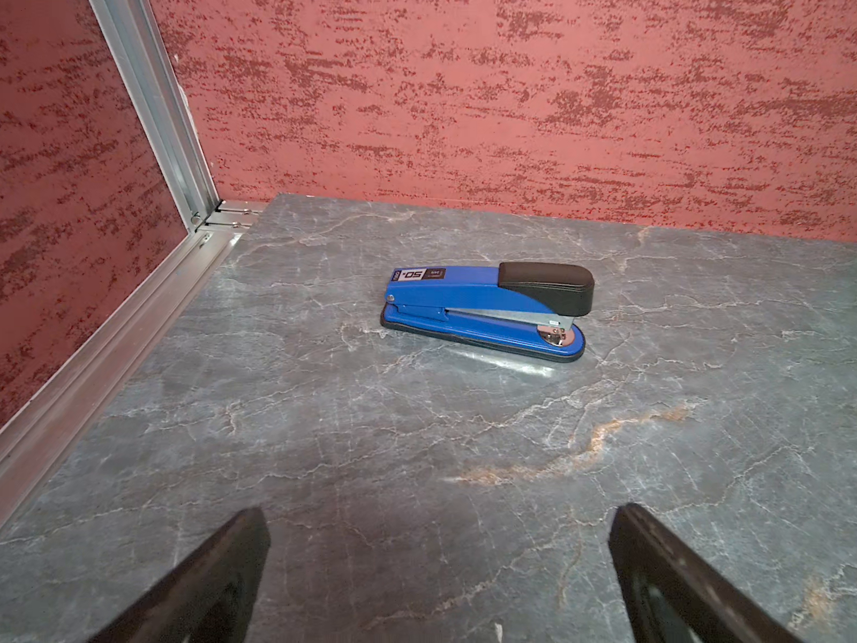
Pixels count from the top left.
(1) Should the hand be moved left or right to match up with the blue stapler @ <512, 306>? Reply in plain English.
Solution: Should be right.
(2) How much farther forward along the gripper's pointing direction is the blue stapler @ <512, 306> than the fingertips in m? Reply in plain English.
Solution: Something like 0.165 m.
